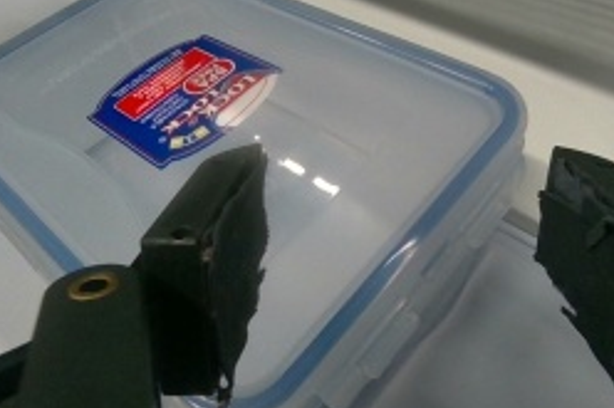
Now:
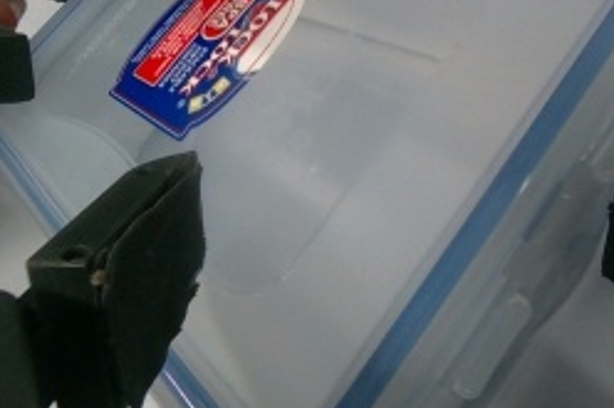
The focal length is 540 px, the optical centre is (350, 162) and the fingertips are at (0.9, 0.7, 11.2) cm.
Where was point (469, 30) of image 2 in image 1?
[393, 133]
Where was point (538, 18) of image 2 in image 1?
[442, 133]
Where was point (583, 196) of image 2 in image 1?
[459, 253]
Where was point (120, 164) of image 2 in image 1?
[100, 180]
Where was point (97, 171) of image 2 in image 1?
[74, 183]
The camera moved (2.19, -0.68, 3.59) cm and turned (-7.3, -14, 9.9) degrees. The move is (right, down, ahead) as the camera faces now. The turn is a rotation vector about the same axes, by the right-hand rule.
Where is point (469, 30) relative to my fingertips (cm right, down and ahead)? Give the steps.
Same point in image 1: (393, 133)
Lens distortion: small
With the camera's turn undone = (393, 133) rotated by (7.3, 14, -9.9) degrees = (520, 40)
Disparity in x = 520 − 469 = 51 px
Pixels from centre = 520 − 350 = 170 px
Depth = (focal length × move right − pixels from centre × move ahead) ÷ disparity = (540 × 2.19 − 170 × 3.59) ÷ 51 = (1182.6 − 610.3) ÷ 51 = 572.3 ÷ 51 = 11.2 cm
Right of the camera = (x − centre x) × depth ÷ focal length = (469 − 350) × 11.2 ÷ 540 = 2.5 cm
Down from the camera = (y − centre y) × depth ÷ focal length = (30 − 162) × 11.2 ÷ 540 = -2.7 cm
From the fingertips = (right, down, depth) − fingertips = (2.5, -2.7, 11.2) − (0.9, 0.7, 11.2) = (1.6, -3.4, 0.0) cm
Between the fingers? no
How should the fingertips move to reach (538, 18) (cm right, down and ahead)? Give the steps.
Same point in image 1: (442, 133)
Lens distortion: small
With the camera's turn undone = (442, 133) rotated by (7.3, 14, -9.9) degrees = (576, 29)
Disparity in x = 576 − 538 = 38 px
Pixels from centre = 576 − 350 = 226 px
Depth = (focal length × move right − pixels from centre × move ahead) ÷ disparity = (540 × 2.19 − 226 × 3.59) ÷ 38 = (1182.6 − 811.34) ÷ 38 = 371.26 ÷ 38 = 9.8 cm
Right of the camera = (x − centre x) × depth ÷ focal length = (538 − 350) × 9.8 ÷ 540 = 3.4 cm
Down from the camera = (y − centre y) × depth ÷ focal length = (18 − 162) × 9.8 ÷ 540 = -2.6 cm
From the fingertips = (right, down, depth) − fingertips = (3.4, -2.6, 9.8) − (0.9, 0.7, 11.2) = (2.5, -3.3, -1.4) cm
Between the fingers? no
